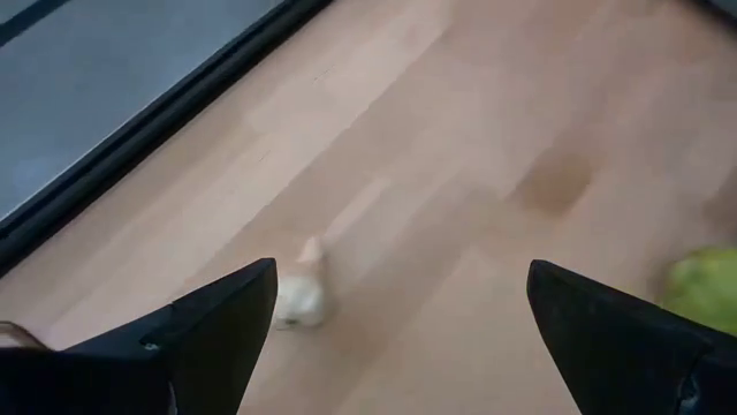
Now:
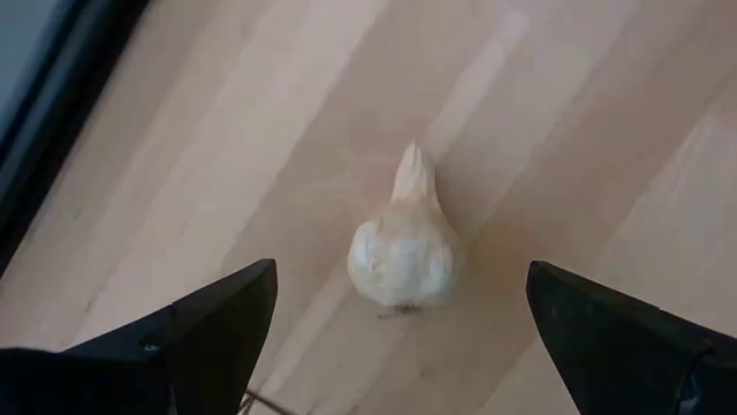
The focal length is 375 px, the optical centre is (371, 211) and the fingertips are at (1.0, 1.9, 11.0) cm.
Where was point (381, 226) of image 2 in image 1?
[289, 272]
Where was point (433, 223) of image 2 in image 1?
[317, 276]
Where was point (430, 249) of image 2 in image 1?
[312, 289]
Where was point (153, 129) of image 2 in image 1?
[154, 203]
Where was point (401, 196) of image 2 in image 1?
[303, 262]
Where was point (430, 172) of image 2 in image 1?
[322, 253]
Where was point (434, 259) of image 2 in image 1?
[313, 295]
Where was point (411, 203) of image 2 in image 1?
[308, 265]
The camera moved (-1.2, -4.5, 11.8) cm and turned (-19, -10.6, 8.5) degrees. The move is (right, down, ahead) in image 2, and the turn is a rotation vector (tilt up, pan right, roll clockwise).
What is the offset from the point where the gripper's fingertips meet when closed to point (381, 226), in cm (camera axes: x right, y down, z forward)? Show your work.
Match in image 1: (289, 272)
Lens distortion: small
Without the rotation = (289, 272) rotated by (19, 10.6, -8.5) degrees = (361, 153)
Parallax in y = 153 − 226 = -73 px
Pixels from centre = 153 − 211 = -58 px
Depth = (focal length × move down − pixels from centre × move ahead) / parallax = (375 × (-4.5) − (-58) × 11.8) / (-73) = (-1687.5 − (-684.4)) / (-73) = -1003.1 / (-73) = 13.7 cm
Right of the camera = (x − centre x) × depth / focal length = (381 − 371) × 13.7 / 375 = 0.4 cm
Down from the camera = (y − centre y) × depth / focal length = (226 − 211) × 13.7 / 375 = 0.5 cm
From the fingertips = (right, down, depth) − fingertips = (0.4, 0.5, 13.7) − (1.0, 1.9, 11.0) = (-0.6, -1.4, 2.7) cm
Between the fingers? no
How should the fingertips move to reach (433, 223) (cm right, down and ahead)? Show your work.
Match in image 1: (317, 276)
Lens distortion: small
Without the rotation = (317, 276) rotated by (19, 10.6, -8.5) degrees = (388, 153)
Parallax in y = 153 − 223 = -70 px
Pixels from centre = 153 − 211 = -58 px
Depth = (focal length × move down − pixels from centre × move ahead) / parallax = (375 × (-4.5) − (-58) × 11.8) / (-70) = (-1687.5 − (-684.4)) / (-70) = -1003.1 / (-70) = 14.3 cm
Right of the camera = (x − centre x) × depth / focal length = (433 − 371) × 14.3 / 375 = 2.4 cm
Down from the camera = (y − centre y) × depth / focal length = (223 − 211) × 14.3 / 375 = 0.5 cm
From the fingertips = (right, down, depth) − fingertips = (2.4, 0.5, 14.3) − (1.0, 1.9, 11.0) = (1.4, -1.4, 3.3) cm
Between the fingers? no
